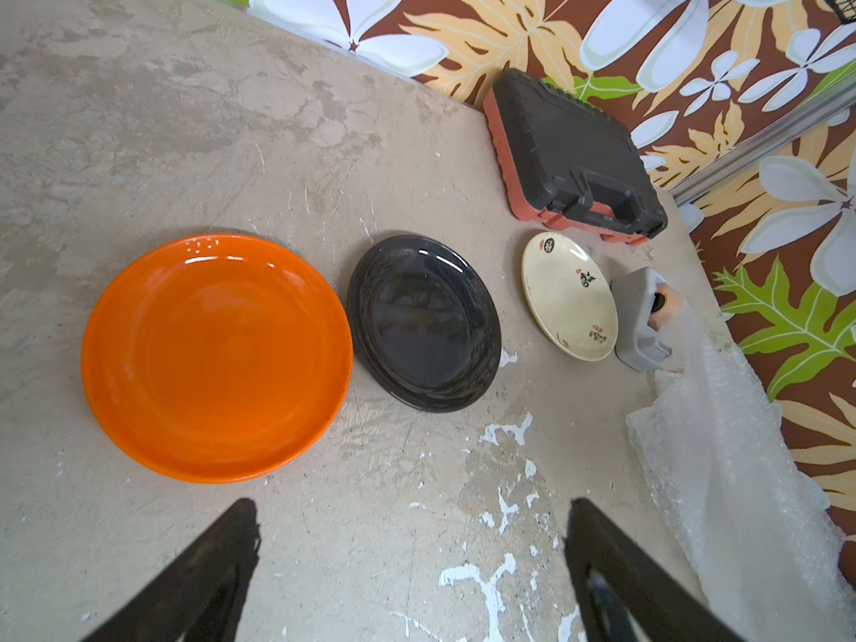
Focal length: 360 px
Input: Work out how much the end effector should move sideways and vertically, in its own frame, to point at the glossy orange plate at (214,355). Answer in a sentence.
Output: The sideways and vertical offset from the gripper's axis to the glossy orange plate at (214,355) is 127 millimetres to the left and 36 millimetres down.
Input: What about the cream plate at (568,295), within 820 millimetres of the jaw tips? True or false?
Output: true
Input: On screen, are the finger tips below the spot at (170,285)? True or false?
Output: True.
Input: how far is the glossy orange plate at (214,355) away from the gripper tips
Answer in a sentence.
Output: Right now, the glossy orange plate at (214,355) is 187 millimetres from the gripper tips.
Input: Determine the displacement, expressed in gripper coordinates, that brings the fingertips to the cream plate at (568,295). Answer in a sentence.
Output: In the end effector's own frame, reaching the cream plate at (568,295) takes a move of 191 millimetres to the right, 89 millimetres down and 342 millimetres forward.
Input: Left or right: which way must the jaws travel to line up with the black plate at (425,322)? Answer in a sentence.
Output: With respect to the fingers, the black plate at (425,322) is located on the right.
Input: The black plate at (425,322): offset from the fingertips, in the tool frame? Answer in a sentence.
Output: The TCP reaches the black plate at (425,322) after a tool-frame translation of 10 millimetres to the right, 58 millimetres down and 217 millimetres forward.
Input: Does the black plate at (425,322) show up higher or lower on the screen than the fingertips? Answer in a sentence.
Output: In the image, the black plate at (425,322) appears higher than the fingertips.
